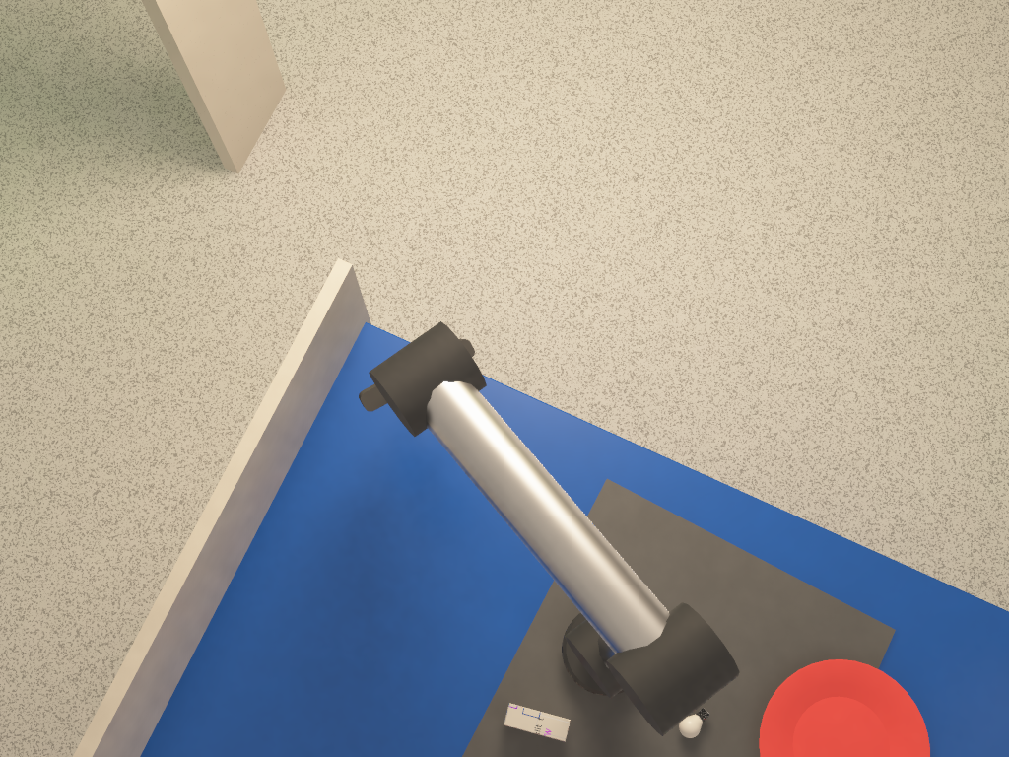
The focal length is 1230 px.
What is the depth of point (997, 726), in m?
1.61
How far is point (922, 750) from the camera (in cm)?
158.1
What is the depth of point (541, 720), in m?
1.53
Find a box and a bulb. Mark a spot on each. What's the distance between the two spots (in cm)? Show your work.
Box: pixel (537, 722), depth: about 153.0 cm
Bulb: pixel (693, 723), depth: about 157.9 cm
Difference in the image plane: about 20.3 cm
Depth difference = 157.9 - 153.0 = 4.9 cm
Straight-line distance = sqrt(difference in the image plane^2 + depth difference^2) = sqrt(20.3^2 + 4.9^2) = 20.9 cm
